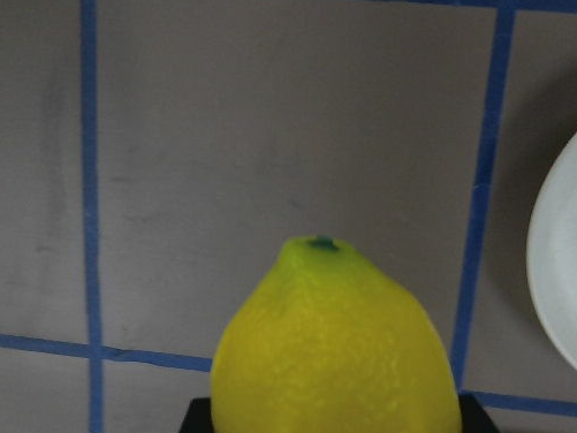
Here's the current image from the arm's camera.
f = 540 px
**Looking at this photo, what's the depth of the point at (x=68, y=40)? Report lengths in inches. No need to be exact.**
13 in

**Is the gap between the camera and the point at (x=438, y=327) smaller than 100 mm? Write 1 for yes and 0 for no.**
0

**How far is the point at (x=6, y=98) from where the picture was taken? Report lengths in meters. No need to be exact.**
0.33 m

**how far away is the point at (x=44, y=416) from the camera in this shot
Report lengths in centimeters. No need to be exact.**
38 cm

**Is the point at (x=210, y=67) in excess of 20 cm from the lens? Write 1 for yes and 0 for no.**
1

